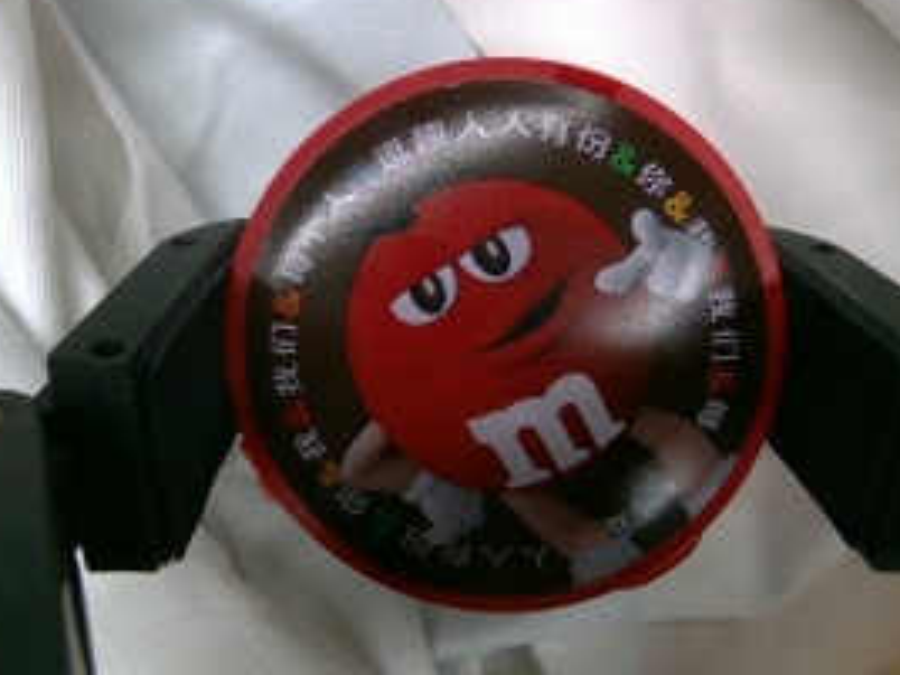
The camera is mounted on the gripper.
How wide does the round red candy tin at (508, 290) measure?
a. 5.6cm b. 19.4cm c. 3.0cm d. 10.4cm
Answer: a
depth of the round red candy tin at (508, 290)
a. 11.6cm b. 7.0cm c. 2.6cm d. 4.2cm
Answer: b
